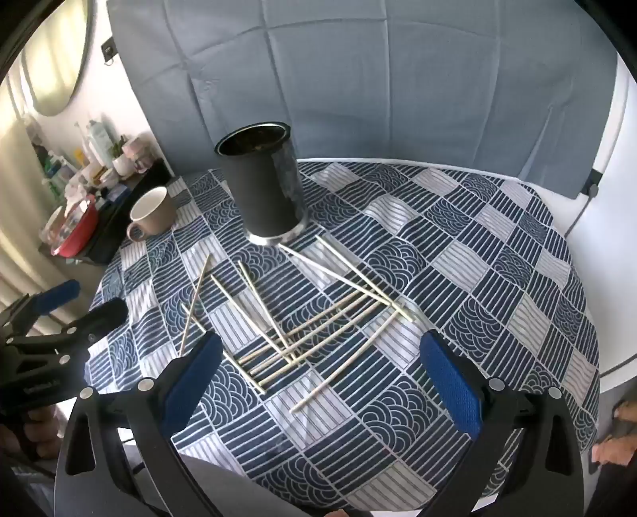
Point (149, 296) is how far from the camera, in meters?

Point (149, 296) is at a depth of 0.351 m.

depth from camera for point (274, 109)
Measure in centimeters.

The depth of point (274, 109) is 42.0 cm.

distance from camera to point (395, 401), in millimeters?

From the viewpoint of this photo, point (395, 401) is 235 mm away.

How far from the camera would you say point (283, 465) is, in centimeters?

Measured from the camera, point (283, 465) is 20.3 cm away.

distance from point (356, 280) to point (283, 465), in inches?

Going straight from point (356, 280) to point (283, 465) covers 10.1 in.

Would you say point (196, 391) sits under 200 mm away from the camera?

Yes.

